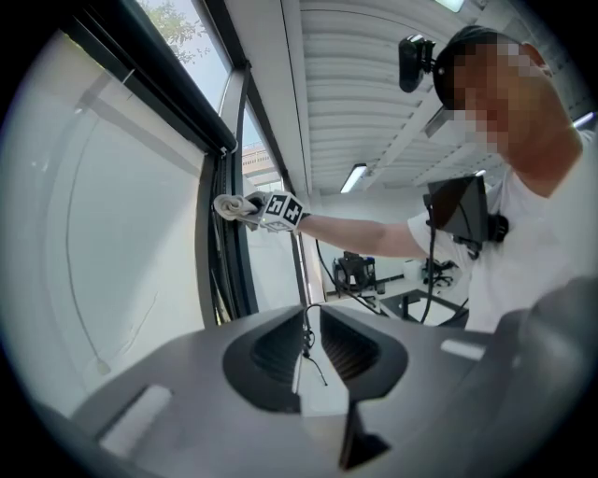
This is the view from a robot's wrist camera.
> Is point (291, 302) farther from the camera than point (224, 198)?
yes
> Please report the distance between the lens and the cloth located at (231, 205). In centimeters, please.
33.9 cm
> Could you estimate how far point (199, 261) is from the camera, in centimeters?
31.7 cm
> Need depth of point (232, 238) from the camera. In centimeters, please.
37.6 cm
